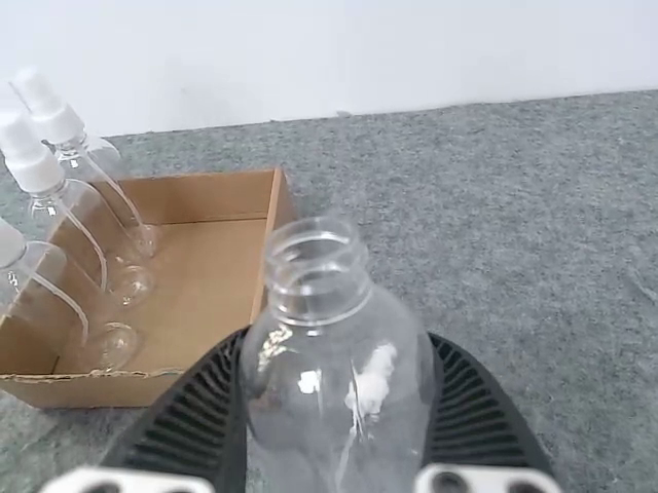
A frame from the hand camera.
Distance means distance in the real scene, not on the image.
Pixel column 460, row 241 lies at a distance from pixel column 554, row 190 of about 104 millimeters.
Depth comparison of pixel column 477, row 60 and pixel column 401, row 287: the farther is pixel column 477, row 60.
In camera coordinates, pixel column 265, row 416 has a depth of 104 millimeters.
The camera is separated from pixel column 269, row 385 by 103 millimeters.
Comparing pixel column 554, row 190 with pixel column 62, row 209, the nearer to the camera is pixel column 62, row 209.
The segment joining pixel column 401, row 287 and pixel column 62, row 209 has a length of 234 millimeters.
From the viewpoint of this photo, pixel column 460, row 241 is 373 millimeters away.
